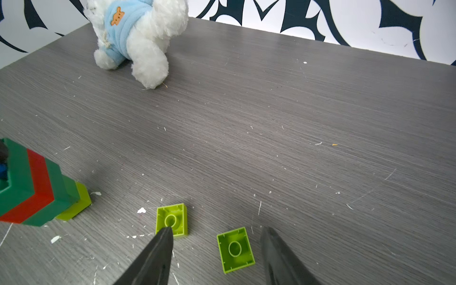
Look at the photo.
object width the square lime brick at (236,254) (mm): 31
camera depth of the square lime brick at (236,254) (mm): 160
